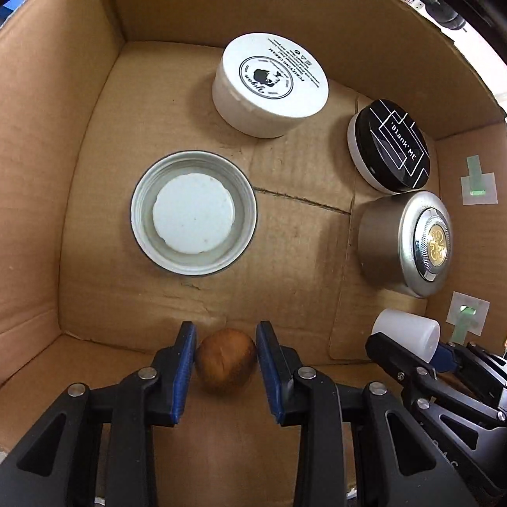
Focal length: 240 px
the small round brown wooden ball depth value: 4.2 inches
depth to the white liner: 4.9 inches
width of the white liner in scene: 1.7 inches
